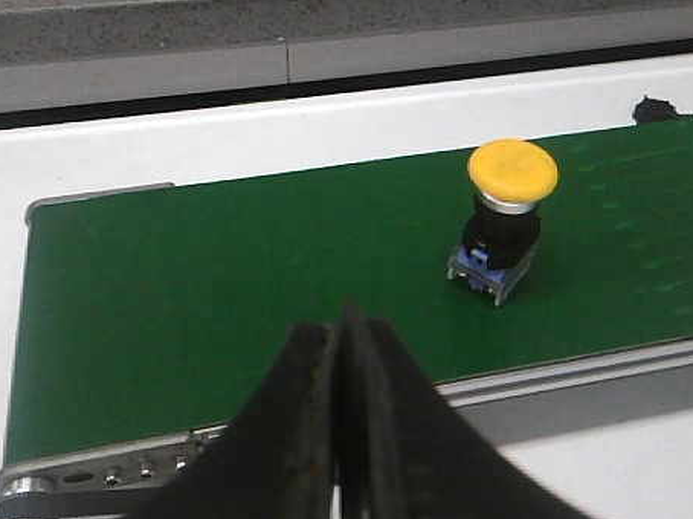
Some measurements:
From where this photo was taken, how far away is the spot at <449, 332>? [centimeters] Approx. 35.5 cm.
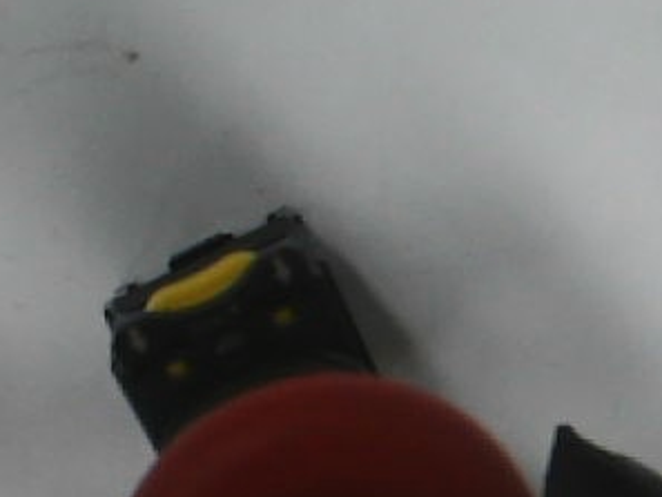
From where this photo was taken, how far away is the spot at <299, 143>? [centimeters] Approx. 16.0 cm.
